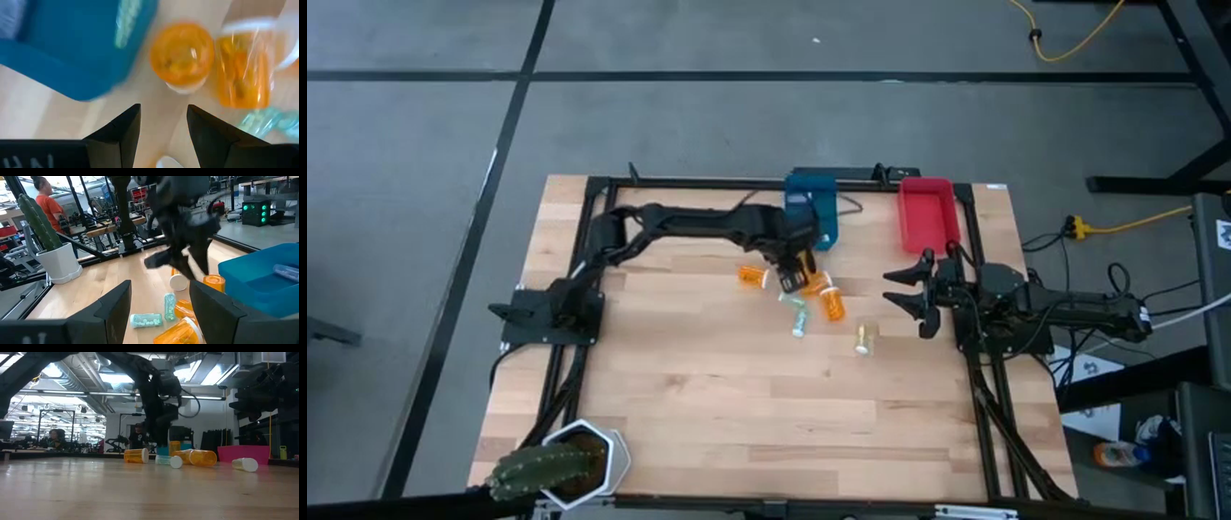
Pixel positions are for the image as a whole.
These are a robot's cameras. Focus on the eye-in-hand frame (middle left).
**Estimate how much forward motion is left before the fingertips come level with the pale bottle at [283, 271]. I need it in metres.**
0.215 m

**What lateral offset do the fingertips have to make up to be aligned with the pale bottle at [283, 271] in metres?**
0.294 m to the right

